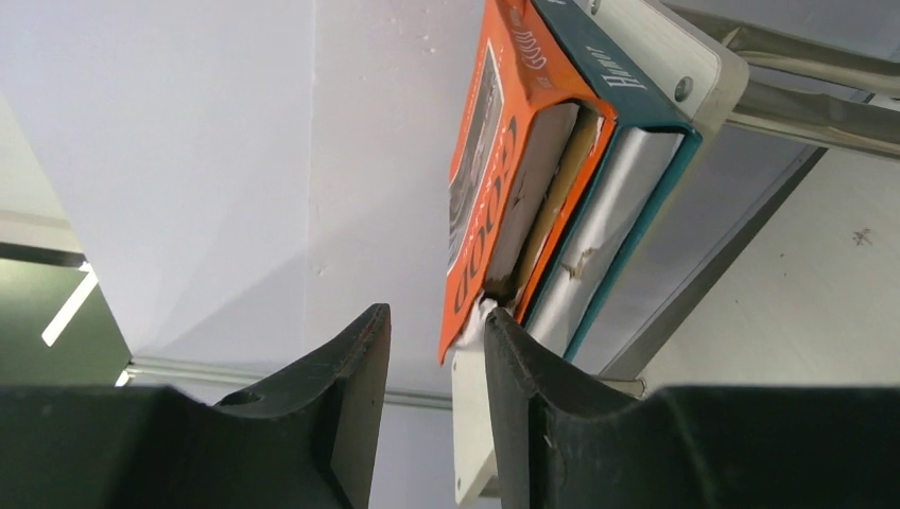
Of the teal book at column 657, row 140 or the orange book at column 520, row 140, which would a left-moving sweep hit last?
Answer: The orange book
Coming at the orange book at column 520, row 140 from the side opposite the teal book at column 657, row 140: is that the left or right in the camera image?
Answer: Left
